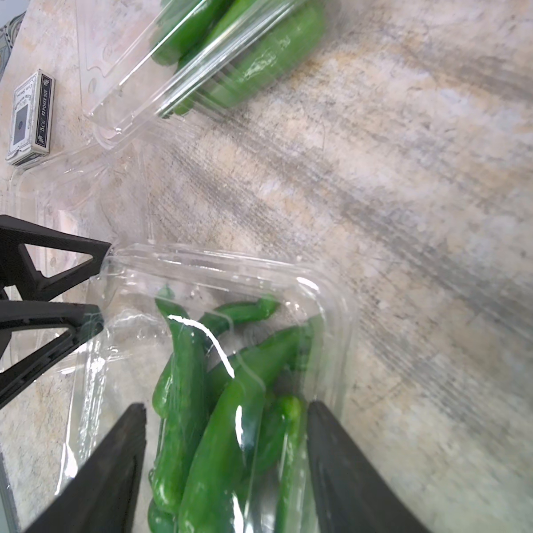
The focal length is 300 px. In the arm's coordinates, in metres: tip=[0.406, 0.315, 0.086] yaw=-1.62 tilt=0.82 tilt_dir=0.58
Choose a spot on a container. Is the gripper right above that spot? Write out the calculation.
Container: at (135, 37)
Going straight down, the gripper lands at: (301, 381)
Offset right in the image: about -0.140 m
Offset up in the image: about 0.257 m
Image right, in the arm's axes = (cos(yaw), sin(yaw)) = (cos(-1.62), sin(-1.62)) = (-0.049, -0.999)
Image up, in the arm's axes = (-sin(yaw), cos(yaw)) = (0.999, -0.049)
Move = offset right * image right + offset up * image up = -0.140 * (-0.049, -0.999) + 0.257 * (0.999, -0.049) = (0.264, 0.127) m
Target = tip + move = (0.406, 0.315) + (0.264, 0.127) = (0.670, 0.442) m
Length of the move = sqrt(0.264^2 + 0.127^2) = 0.293 m
Lined up (within 0.02 m)? 0.293 >= 0.02, so no
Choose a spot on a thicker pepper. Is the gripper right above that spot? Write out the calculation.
Thicker pepper: at (227, 445)
Going straight down, the gripper lands at: (301, 381)
Offset right in the image: about -0.012 m
Offset up in the image: about -0.015 m
Image right, in the arm's axes = (cos(yaw), sin(yaw)) = (cos(-1.62), sin(-1.62)) = (-0.049, -0.999)
Image up, in the arm's axes = (-sin(yaw), cos(yaw)) = (0.999, -0.049)
Move = offset right * image right + offset up * image up = -0.012 * (-0.049, -0.999) + (-0.015) * (0.999, -0.049) = (-0.014, 0.013) m
Target = tip + move = (0.406, 0.315) + (-0.014, 0.013) = (0.392, 0.328) m
Length of the move = sqrt((-0.014)^2 + 0.013^2) = 0.019 m
Lined up (within 0.02 m)? 0.019 < 0.02, so yes
